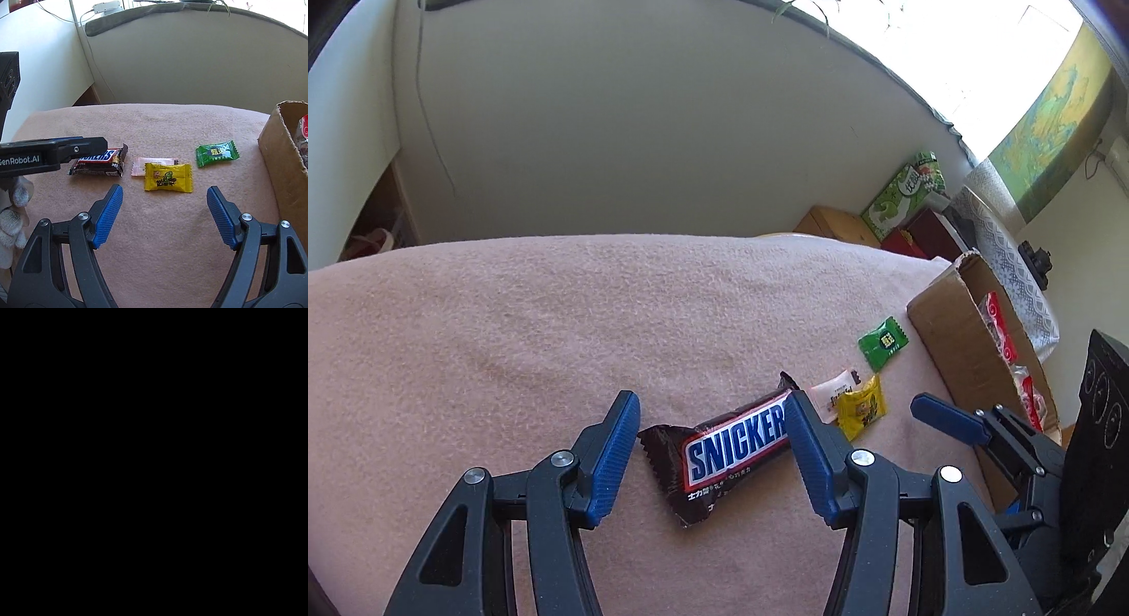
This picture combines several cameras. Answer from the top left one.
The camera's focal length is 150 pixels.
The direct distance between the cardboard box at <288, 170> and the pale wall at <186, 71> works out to 21 inches.
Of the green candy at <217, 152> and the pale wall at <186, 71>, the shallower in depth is the green candy.
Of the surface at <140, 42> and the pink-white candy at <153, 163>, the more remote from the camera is the surface at <140, 42>.
